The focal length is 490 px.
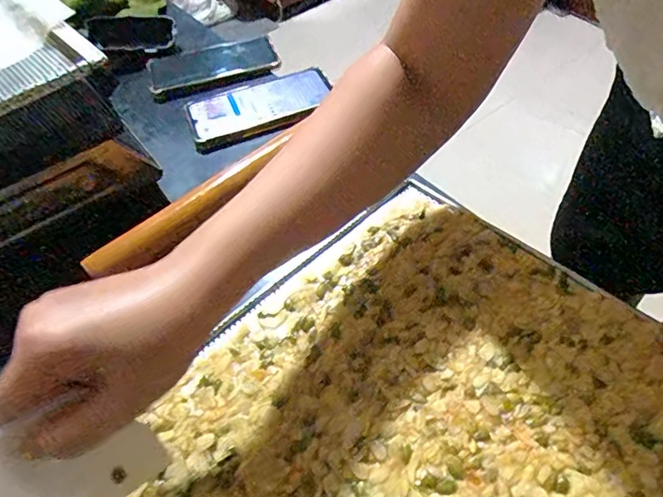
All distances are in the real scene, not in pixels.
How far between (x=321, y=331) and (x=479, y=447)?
0.136 meters

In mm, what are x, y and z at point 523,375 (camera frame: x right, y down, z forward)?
(134, 88, 332)

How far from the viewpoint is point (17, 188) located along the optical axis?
1.351 ft

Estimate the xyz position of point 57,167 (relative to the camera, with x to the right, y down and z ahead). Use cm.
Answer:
(-22.5, -6.7, 42.0)

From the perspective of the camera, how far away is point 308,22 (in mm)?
2272

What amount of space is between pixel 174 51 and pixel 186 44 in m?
0.019

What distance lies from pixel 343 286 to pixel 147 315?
17.3cm

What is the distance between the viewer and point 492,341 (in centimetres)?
35.1

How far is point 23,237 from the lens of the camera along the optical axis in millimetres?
441

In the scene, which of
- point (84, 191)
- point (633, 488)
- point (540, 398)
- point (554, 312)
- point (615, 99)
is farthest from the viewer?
point (615, 99)

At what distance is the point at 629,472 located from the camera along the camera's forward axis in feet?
0.940

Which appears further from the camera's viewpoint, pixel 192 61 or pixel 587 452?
pixel 192 61

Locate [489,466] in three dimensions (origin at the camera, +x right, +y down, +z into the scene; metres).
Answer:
(0.099, 0.136, 0.300)

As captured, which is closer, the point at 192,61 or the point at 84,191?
the point at 84,191

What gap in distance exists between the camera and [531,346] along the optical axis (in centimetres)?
34.4

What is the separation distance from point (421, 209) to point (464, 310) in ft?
0.370

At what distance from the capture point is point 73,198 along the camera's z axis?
1.467ft

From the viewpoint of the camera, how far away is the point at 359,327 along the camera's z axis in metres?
0.370

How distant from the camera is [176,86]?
0.615m

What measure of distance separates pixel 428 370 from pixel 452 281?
8.0 centimetres

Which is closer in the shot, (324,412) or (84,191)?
(324,412)

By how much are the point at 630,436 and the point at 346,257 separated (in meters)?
0.240

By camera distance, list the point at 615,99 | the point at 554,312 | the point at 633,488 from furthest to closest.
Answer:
the point at 615,99, the point at 554,312, the point at 633,488
